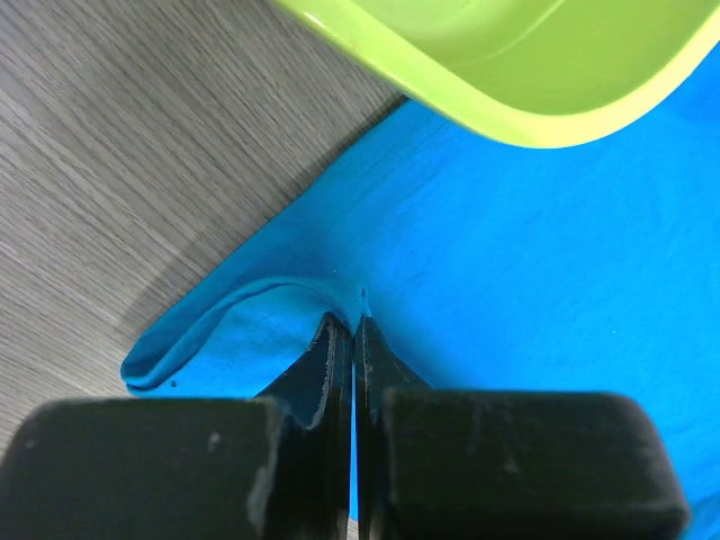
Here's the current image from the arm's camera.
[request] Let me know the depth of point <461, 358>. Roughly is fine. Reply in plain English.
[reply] Maybe 239 mm.
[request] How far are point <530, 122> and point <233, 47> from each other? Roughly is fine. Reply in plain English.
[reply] That's roughly 103 mm.
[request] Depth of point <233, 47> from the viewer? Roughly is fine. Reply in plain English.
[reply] The camera is 150 mm from point <233, 47>.
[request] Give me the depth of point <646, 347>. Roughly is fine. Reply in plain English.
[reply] It's roughly 296 mm from the lens.
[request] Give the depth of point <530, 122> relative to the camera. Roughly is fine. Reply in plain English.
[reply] It's 108 mm away.
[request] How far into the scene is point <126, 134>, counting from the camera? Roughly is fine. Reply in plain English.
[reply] I'd estimate 147 mm.
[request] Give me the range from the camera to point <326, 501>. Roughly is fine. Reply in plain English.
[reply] It's about 65 mm away.
